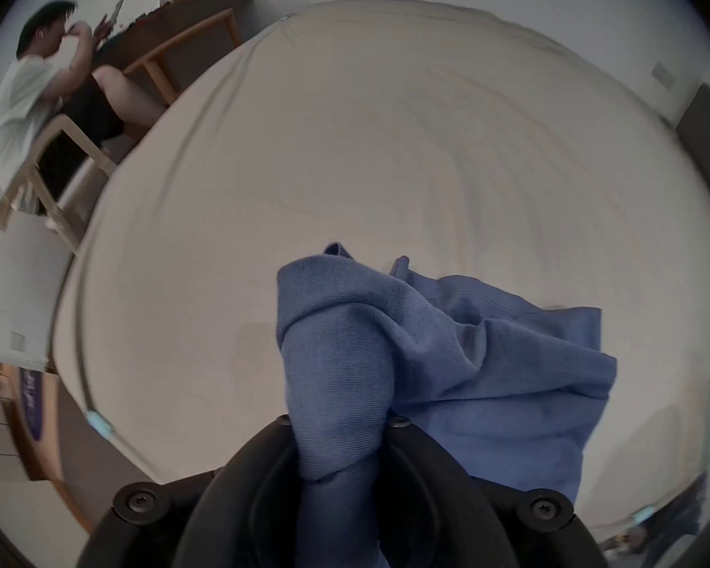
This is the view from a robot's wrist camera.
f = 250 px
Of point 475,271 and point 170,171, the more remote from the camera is point 170,171.
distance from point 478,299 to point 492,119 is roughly 23 centimetres
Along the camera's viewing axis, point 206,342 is 17 centimetres out.
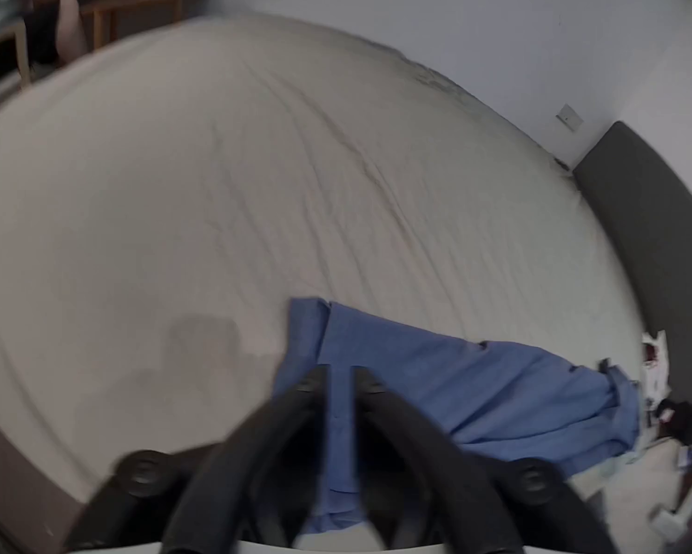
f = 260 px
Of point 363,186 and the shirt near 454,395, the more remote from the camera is point 363,186.
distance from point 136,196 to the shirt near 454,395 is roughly 32 centimetres
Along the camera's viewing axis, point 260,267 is 19 centimetres out.
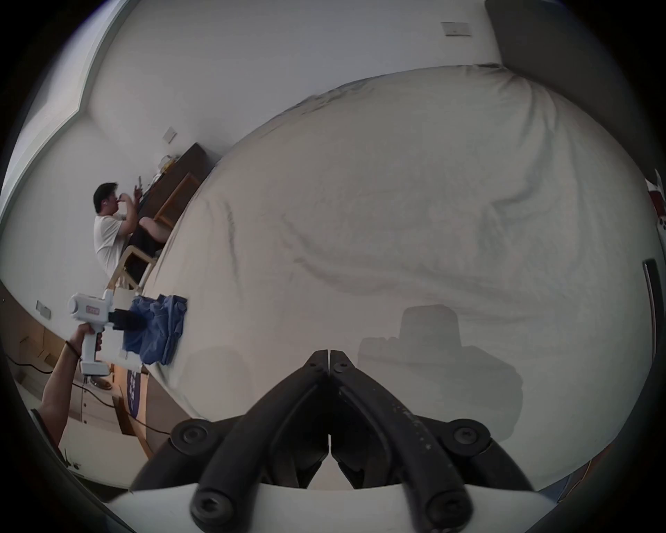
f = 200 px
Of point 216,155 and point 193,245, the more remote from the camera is point 216,155.
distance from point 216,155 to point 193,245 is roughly 132 centimetres
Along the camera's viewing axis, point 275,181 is 43 centimetres out.
